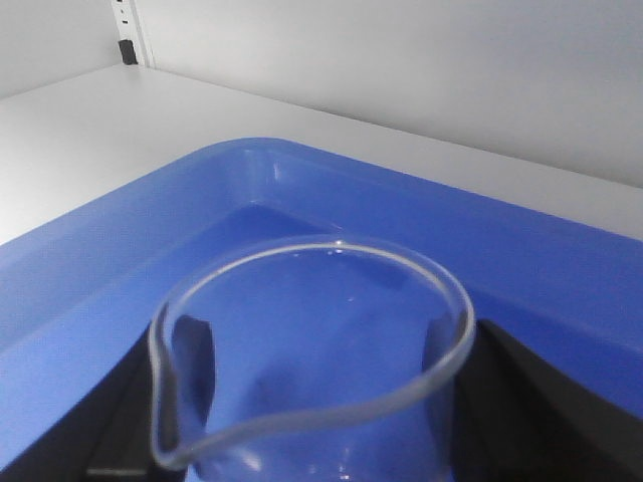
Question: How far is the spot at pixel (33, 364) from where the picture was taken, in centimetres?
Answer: It's roughly 19.5 centimetres from the lens.

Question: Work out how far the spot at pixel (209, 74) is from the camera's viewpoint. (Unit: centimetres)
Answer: 45.4 centimetres.

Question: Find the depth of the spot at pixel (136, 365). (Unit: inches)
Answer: Roughly 3.4 inches from the viewpoint.

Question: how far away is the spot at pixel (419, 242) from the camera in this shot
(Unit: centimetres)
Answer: I'd say 22.5 centimetres.

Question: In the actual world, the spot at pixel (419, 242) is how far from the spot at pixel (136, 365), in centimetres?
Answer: Roughly 15.9 centimetres.

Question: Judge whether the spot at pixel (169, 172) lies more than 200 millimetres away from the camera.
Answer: Yes.

